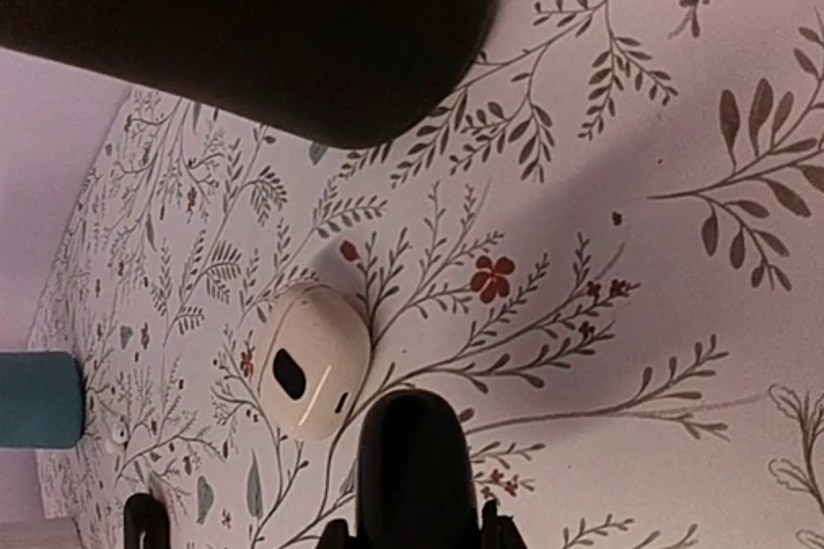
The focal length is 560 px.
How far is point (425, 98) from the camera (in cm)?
16.1
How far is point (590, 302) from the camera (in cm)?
13.4
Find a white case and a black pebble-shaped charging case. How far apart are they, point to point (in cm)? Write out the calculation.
White case: pixel (311, 360), depth ≈ 17.3 cm
Black pebble-shaped charging case: pixel (416, 496), depth ≈ 8.8 cm
Difference across the image ≈ 3.4 cm
Depth difference = 17.3 - 8.8 = 8.5 cm
Total distance = √(difference across the image² + depth difference²) = √(3.4² + 8.5²) = 9.2 cm
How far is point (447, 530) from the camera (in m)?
0.083
